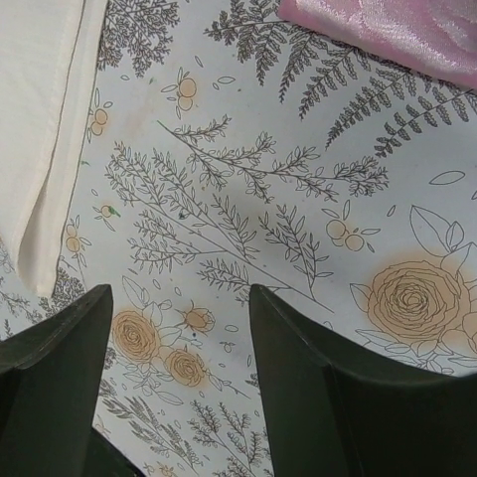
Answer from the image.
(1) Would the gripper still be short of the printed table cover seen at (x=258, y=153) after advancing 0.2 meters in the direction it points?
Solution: no
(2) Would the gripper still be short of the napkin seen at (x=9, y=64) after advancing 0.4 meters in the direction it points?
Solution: no
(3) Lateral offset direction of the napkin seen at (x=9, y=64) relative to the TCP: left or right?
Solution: left
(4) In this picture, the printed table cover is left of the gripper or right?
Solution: right
